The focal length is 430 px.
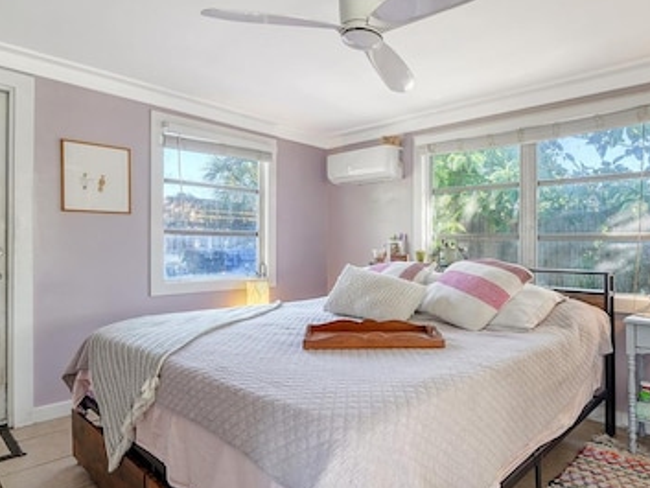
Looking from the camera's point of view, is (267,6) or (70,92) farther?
(70,92)

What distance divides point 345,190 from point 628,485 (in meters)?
3.58

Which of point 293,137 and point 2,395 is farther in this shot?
point 293,137

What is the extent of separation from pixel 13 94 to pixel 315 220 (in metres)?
2.58

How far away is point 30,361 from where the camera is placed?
3.29m

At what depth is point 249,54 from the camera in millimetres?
2880

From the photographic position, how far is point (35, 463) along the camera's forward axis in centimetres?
271

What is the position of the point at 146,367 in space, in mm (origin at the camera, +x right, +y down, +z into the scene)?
(-670, 489, 1861)

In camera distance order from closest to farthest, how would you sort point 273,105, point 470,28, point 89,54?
point 470,28, point 89,54, point 273,105

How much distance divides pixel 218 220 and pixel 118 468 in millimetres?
2464

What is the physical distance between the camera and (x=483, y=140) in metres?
3.35

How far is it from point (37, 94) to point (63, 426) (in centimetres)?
222

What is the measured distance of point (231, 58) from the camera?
9.73ft

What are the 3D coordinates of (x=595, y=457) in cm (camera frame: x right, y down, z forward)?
(156, 123, 218)

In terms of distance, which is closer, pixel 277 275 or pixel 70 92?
pixel 70 92

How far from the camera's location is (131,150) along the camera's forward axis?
366 cm

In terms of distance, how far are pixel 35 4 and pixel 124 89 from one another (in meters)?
1.06

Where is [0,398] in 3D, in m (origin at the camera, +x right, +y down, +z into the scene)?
(-2.06, 1.02, 3.30)

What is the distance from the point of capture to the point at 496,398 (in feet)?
4.78

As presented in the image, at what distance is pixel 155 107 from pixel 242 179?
0.92 meters

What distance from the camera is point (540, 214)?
10.0ft

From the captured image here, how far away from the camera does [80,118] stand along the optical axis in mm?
3453

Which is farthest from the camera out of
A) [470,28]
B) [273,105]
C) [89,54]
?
[273,105]
